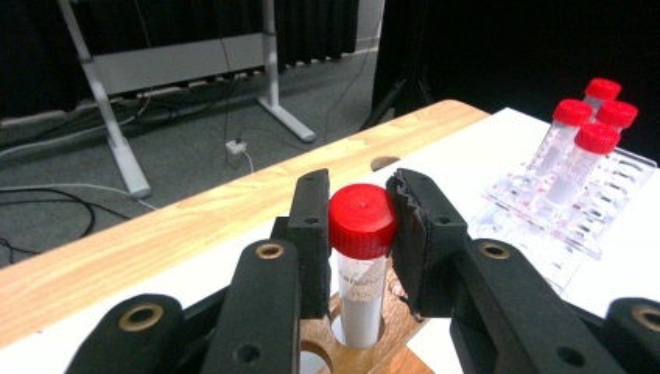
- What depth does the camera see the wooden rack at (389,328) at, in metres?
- Somewhere near 0.142 m.
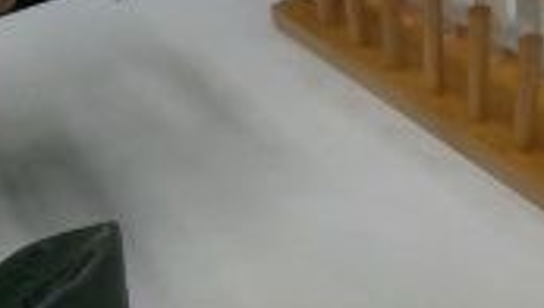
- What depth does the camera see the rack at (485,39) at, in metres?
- Somewhere near 0.287 m.
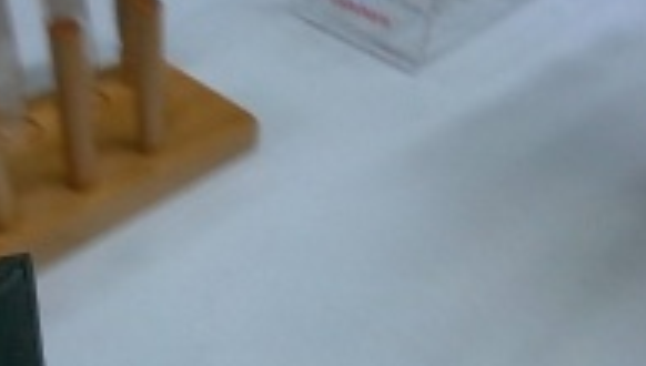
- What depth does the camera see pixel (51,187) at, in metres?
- Somewhere near 0.242 m.
